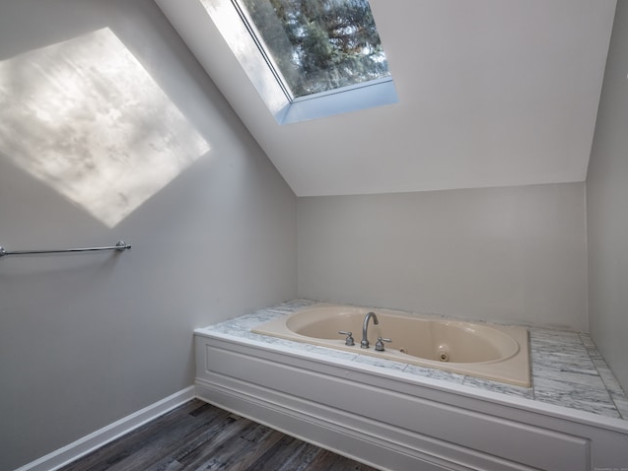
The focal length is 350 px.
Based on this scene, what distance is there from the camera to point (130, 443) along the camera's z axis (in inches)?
72.6

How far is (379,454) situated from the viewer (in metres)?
1.70

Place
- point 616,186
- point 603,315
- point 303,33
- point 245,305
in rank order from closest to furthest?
point 616,186 → point 603,315 → point 303,33 → point 245,305

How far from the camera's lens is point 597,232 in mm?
1911

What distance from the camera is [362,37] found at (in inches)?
83.9

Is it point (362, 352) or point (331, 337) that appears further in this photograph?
point (331, 337)

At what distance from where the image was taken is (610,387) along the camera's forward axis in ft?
4.97

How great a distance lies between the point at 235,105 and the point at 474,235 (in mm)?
1995

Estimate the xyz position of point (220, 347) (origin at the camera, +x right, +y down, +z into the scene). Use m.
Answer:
(-0.60, 0.71, 2.25)

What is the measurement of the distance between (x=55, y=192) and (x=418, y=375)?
190cm

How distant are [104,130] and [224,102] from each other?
96cm

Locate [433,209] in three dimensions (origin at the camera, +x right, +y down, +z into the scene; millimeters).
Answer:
(916, -201, 2706)

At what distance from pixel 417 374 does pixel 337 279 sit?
156cm

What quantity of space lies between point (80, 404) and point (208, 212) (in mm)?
1287

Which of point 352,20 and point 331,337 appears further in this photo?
point 331,337

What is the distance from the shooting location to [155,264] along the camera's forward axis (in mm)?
2098

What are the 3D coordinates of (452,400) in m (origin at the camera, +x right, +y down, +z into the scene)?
(0.60, 0.71, 1.52)

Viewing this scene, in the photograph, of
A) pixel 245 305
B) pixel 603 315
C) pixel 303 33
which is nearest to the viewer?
pixel 603 315

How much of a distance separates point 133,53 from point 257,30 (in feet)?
2.59

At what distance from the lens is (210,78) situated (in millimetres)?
2468

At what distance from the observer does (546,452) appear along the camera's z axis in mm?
1344

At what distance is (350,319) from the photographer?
2.83 metres
